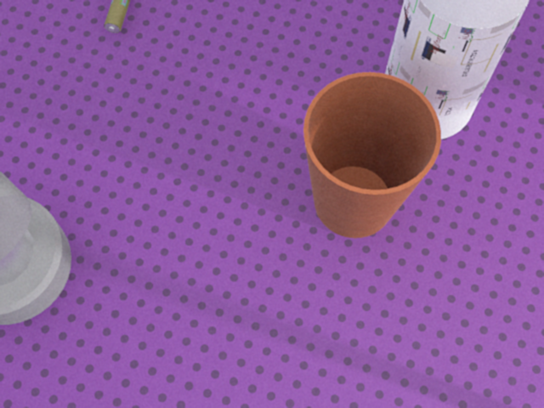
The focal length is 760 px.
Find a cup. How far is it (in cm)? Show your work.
Position in the image: (367, 150)
Opposite edges: (314, 204), (411, 85)
Size in the image = √((411 − 314)² + (204 − 85)²) = 154 px
Actual size ≈ 11.0 cm
Depth = focal length × actual size ÷ size in the image = 760 × 11.0 ÷ 154 = 54.3 cm
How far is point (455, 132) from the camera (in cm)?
60.7
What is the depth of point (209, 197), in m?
0.589
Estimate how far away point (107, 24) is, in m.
0.635
